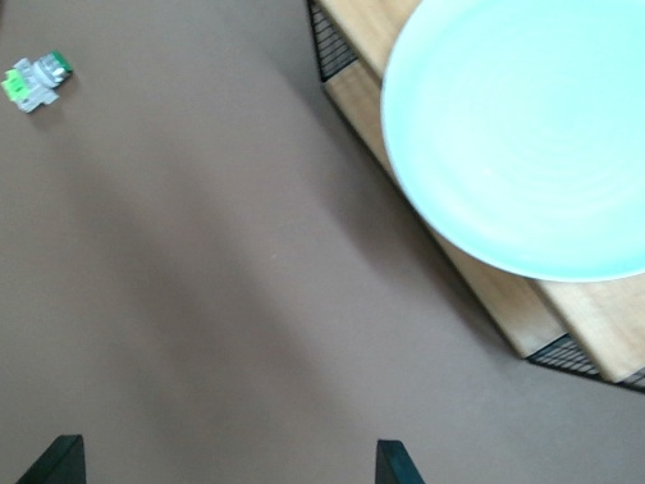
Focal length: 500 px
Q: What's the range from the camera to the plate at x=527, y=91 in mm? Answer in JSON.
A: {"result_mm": 268}
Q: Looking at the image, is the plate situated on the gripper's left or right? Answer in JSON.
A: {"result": "right"}
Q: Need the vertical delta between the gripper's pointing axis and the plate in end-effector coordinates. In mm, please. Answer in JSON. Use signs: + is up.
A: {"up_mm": 144}
